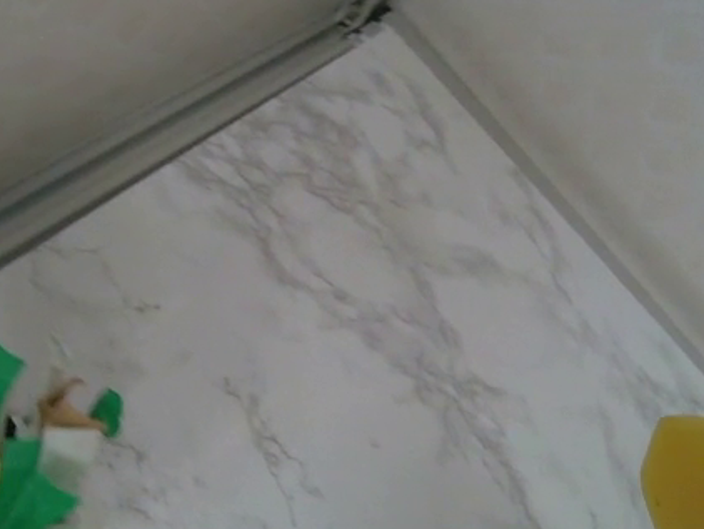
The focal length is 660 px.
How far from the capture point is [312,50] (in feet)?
1.829

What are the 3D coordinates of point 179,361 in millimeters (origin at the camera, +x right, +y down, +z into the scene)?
(-110, 62, 414)

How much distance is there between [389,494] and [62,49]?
0.340 metres

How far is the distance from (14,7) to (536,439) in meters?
0.440

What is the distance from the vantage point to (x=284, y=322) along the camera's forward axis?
452mm

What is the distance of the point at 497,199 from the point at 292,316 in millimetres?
222

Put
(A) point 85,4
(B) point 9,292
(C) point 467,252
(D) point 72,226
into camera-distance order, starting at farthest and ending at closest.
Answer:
(C) point 467,252, (D) point 72,226, (B) point 9,292, (A) point 85,4

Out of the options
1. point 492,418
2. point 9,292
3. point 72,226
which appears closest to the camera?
point 9,292

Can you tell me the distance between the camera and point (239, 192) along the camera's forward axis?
472 mm

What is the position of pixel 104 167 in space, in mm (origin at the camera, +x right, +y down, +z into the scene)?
(-176, -69, 451)

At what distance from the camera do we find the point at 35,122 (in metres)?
0.388

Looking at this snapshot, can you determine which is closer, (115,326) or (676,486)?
(676,486)

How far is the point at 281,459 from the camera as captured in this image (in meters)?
0.419

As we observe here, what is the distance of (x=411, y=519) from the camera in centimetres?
44.1

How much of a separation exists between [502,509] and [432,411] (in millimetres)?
83

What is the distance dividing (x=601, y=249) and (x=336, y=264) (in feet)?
0.859

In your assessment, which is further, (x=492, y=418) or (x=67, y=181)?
(x=492, y=418)

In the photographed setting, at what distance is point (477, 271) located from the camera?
0.534 meters

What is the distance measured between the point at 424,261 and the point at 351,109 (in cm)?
14.0

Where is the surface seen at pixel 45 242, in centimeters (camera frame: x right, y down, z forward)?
(-19.5, -1.4, 40.5)

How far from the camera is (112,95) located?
0.431 m

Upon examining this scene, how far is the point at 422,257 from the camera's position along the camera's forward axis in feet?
1.696

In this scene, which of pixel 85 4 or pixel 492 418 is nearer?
pixel 85 4
